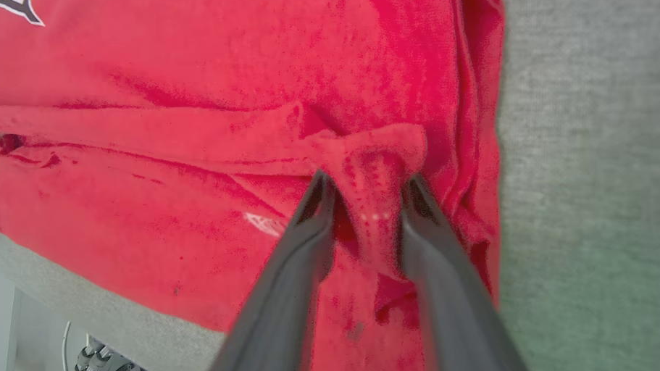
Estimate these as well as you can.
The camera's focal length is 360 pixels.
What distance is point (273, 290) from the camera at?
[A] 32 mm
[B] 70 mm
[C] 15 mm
[B]
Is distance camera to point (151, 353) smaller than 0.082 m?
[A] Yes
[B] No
[B]
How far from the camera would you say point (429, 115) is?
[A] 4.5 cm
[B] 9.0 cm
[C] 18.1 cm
[B]
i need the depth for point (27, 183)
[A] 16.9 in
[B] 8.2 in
[B]
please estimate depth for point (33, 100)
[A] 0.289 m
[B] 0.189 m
[B]
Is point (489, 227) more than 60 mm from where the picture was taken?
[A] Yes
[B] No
[A]
